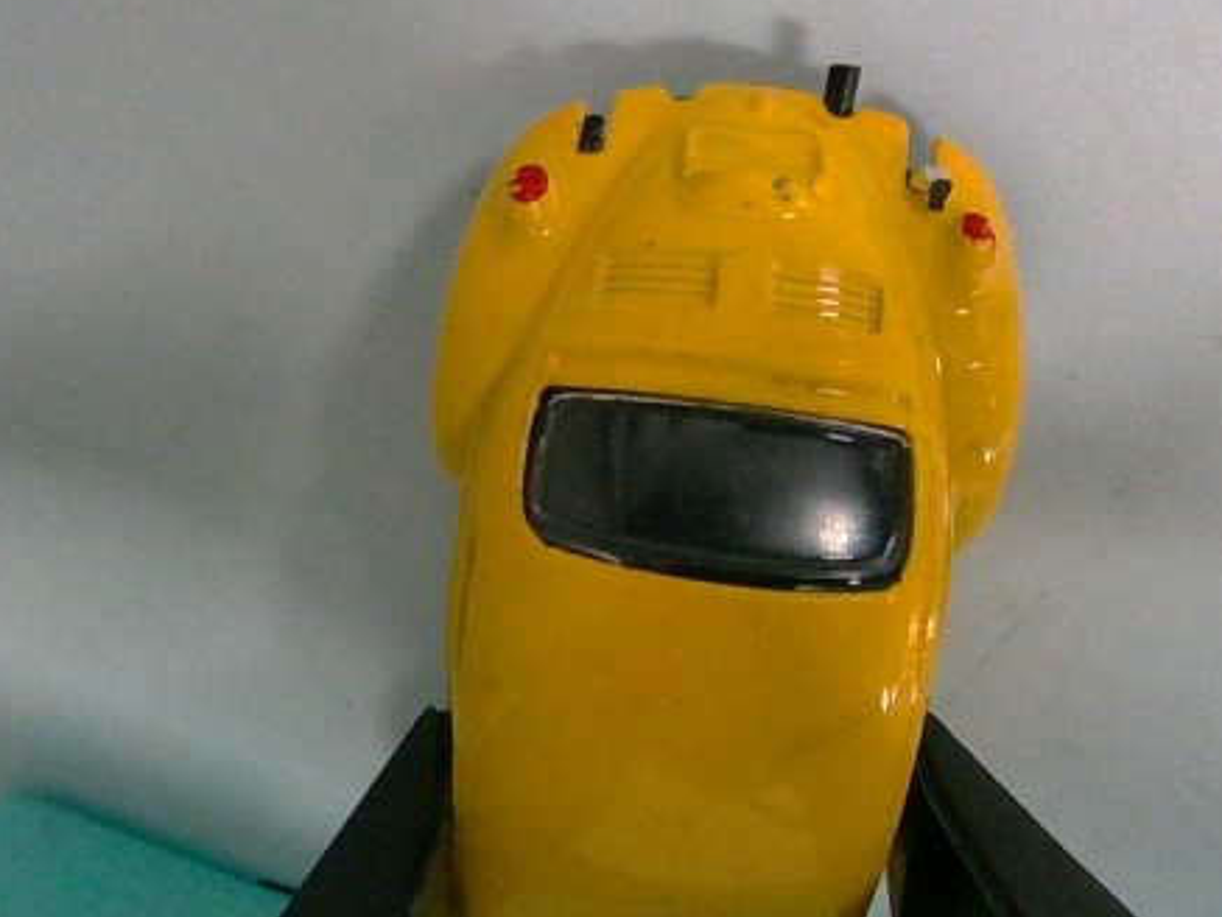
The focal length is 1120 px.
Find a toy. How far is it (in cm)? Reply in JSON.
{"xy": [703, 610], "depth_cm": 7.6}
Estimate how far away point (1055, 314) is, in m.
0.099
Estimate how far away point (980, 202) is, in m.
0.083
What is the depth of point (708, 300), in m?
0.077
